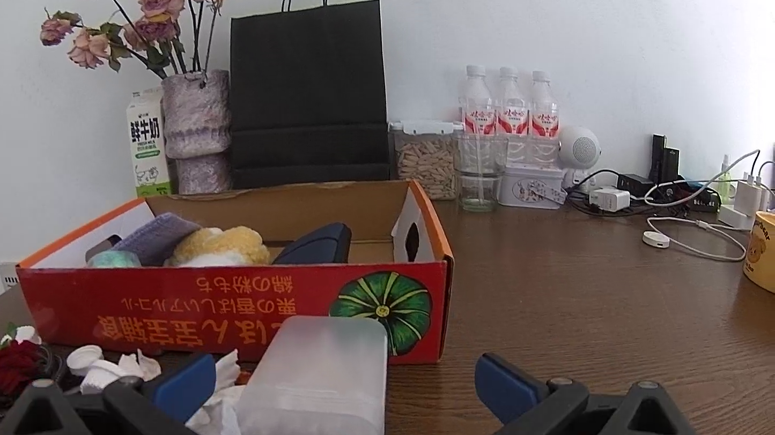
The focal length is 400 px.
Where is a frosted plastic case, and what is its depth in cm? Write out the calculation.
Pixel: (319, 389)
Edge pixels: (244, 390), (385, 392)
Span in pixels = sqrt((385 - 244)^2 + (392 - 390)^2) = 141 px
Actual span: about 6.3 cm
Depth = focal length * actual span / span in pixels = 400 * 6.3 / 141 = 17.9 cm
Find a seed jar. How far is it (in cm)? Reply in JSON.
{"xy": [424, 161], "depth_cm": 60.6}
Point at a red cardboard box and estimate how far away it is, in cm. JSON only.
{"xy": [218, 303], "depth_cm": 23.2}
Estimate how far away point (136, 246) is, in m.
0.29
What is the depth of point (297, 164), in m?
0.62
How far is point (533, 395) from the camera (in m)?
0.09
